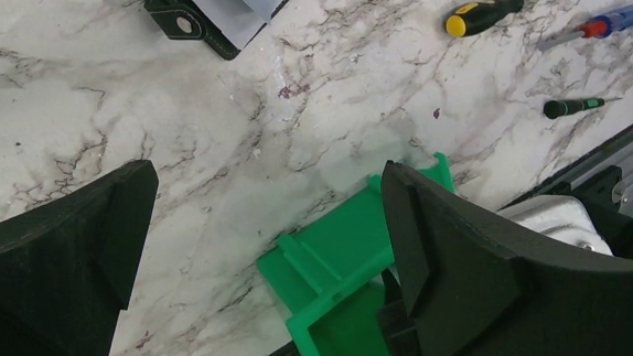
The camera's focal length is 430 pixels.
- For alignment with the green-black screwdriver near x=554, y=109, is a left correction of the hand required?
- No.
- Would moving the gripper 0.4 metres in its pointing direction leave it still before the green-black screwdriver near x=554, y=109?
- No.
